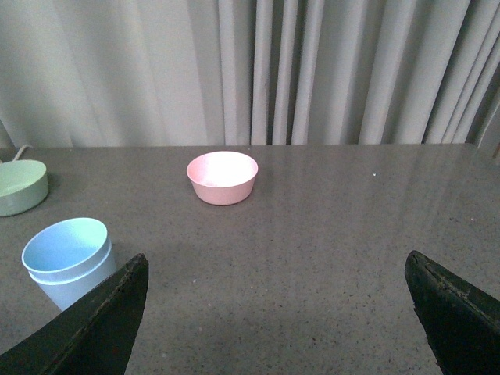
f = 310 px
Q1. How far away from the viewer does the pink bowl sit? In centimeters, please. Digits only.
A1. 57.7

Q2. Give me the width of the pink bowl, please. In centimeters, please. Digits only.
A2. 11.3

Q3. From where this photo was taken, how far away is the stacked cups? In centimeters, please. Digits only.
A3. 34.3

